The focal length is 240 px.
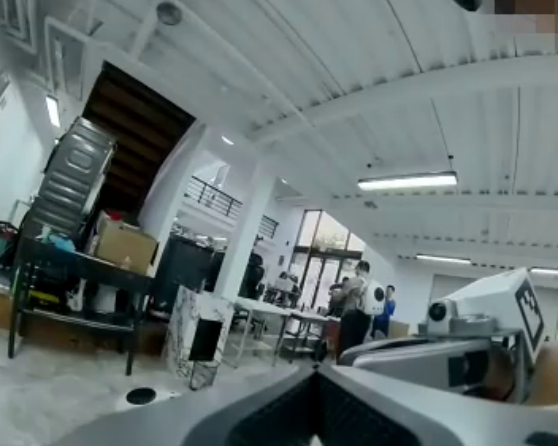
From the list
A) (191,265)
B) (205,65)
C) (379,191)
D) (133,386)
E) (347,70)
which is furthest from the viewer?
(379,191)

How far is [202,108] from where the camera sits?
2.671 meters

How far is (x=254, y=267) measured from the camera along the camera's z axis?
3.770 meters

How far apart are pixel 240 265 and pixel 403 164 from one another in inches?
97.02

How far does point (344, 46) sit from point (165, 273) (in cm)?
293.6

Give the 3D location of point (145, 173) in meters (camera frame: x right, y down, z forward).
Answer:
(-2.150, -0.813, 3.676)

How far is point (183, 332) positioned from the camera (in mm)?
2097

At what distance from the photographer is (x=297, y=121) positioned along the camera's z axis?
2.601m

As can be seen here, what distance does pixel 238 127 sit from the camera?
300.6cm

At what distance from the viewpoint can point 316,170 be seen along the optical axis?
372.0cm

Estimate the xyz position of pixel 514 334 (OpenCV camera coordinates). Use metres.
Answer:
(0.164, 0.075, 0.109)

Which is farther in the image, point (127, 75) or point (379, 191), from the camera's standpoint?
point (379, 191)

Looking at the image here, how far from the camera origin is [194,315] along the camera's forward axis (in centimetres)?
211.8

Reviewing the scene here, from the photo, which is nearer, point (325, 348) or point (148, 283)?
point (148, 283)

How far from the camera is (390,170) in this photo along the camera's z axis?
3032 millimetres

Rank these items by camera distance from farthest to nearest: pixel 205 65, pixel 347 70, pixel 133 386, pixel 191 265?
pixel 191 265 > pixel 205 65 > pixel 347 70 > pixel 133 386

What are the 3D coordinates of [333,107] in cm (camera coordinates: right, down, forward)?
(51.1, -114.9, 222.5)

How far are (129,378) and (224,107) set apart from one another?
9.809ft

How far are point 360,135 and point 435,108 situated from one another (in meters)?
0.908

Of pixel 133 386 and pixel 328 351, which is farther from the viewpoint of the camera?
pixel 328 351

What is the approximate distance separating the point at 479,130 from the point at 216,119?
2862 mm

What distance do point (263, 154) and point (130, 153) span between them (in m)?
2.014

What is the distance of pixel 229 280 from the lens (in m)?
2.908
